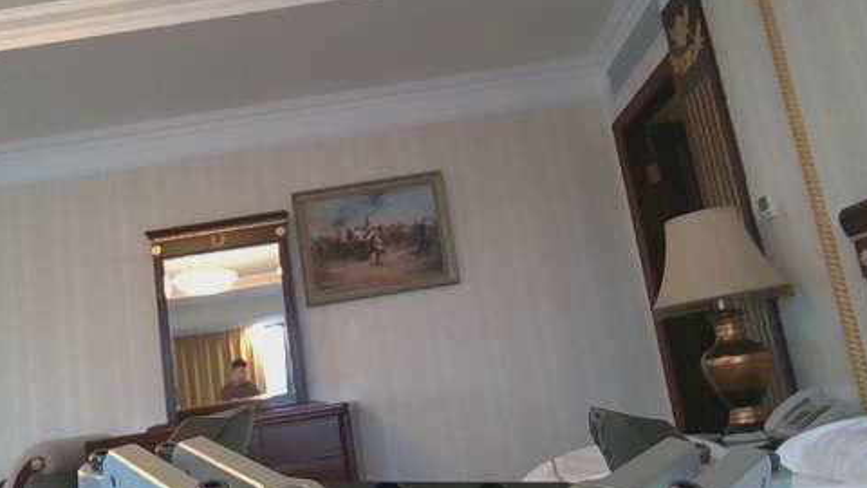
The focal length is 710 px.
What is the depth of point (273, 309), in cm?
341.1
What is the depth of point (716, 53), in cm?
243.5
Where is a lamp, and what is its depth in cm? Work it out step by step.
Position in the image: (716, 266)
Endpoints: (670, 219), (770, 374)
Size in pixels = √((770 − 670)² + (374 − 219)²) = 184 px
Actual size ≈ 55.6 cm
Depth = focal length × actual size ÷ size in pixels = 710 × 55.6 ÷ 184 = 214.5 cm
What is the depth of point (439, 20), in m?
3.04
